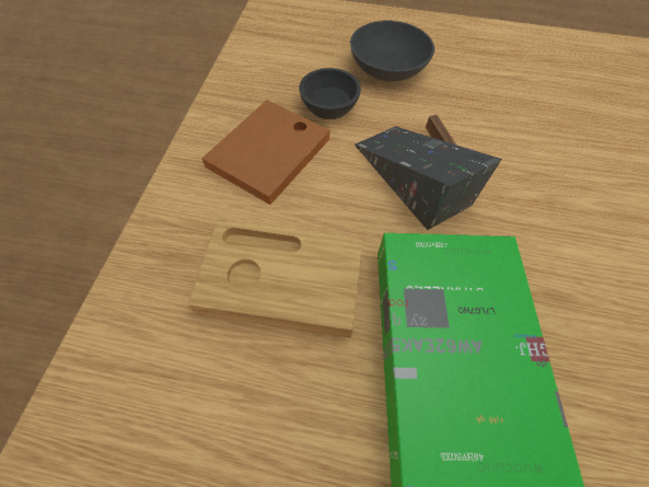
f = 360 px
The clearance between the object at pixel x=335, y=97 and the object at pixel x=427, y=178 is 4cm.
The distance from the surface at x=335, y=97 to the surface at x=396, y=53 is 13cm.
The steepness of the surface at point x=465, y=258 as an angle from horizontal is 0°.
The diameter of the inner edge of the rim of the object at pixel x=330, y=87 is 7cm.
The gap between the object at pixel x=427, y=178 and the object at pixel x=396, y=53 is 7cm.
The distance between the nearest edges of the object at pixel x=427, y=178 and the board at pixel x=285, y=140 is 3cm.
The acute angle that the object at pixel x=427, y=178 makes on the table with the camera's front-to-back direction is 33°.
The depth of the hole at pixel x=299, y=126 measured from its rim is 1cm.
